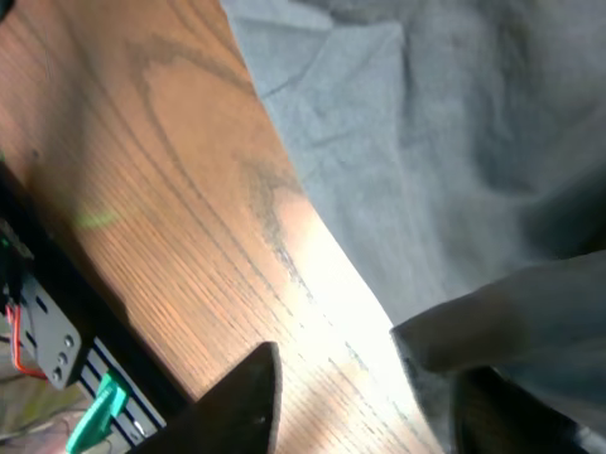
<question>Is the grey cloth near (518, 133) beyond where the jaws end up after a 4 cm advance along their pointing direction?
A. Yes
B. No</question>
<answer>A</answer>
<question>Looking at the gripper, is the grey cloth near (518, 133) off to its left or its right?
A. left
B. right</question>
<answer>B</answer>
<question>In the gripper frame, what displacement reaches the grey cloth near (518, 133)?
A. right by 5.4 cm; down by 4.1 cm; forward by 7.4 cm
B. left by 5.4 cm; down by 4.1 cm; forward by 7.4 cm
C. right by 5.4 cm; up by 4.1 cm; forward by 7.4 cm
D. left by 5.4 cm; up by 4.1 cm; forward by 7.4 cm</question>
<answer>C</answer>
